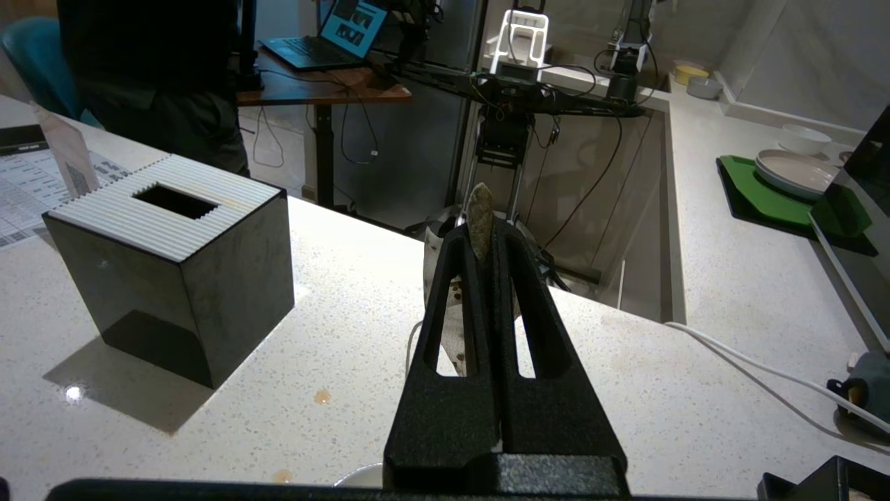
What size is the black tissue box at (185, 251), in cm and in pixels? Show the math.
Real span ≈ 20.9 cm
Edge pixels: (146, 166), (238, 365)
Apparent span = √((238 − 146)² + (365 − 166)²) = 219 px
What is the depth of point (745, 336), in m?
0.565
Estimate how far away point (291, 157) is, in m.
1.983
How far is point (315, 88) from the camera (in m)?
1.263
